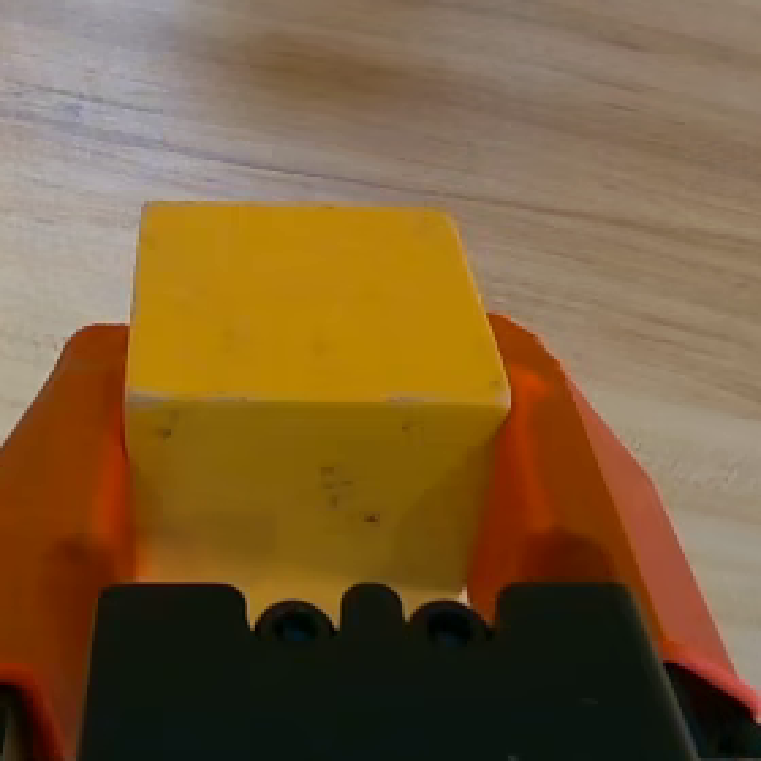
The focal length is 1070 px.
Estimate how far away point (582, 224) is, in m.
0.229
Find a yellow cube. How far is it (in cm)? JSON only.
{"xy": [319, 392], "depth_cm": 11.2}
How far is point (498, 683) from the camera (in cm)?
7.2
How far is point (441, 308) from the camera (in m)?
0.124
